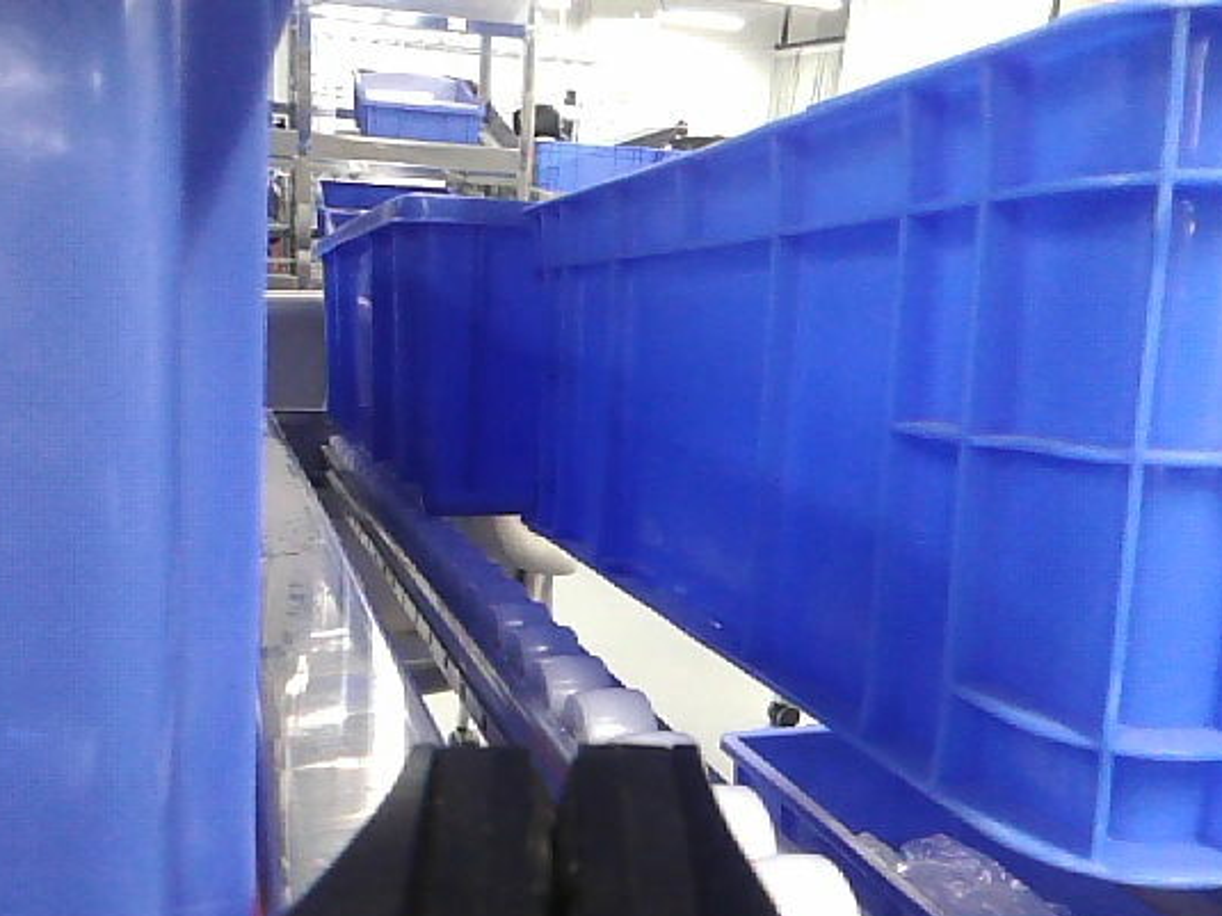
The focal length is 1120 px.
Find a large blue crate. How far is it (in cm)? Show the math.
Position in the image: (921, 394)
Opposite edges: (913, 74), (913, 782)
Apparent size = 782 − 74 = 708 px
Real size ≈ 16.7 cm
Depth = focal length × real size ÷ apparent size = 1120 × 16.7 ÷ 708 = 26.4 cm
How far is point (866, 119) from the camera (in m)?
0.28
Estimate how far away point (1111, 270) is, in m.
0.21
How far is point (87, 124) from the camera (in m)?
0.11
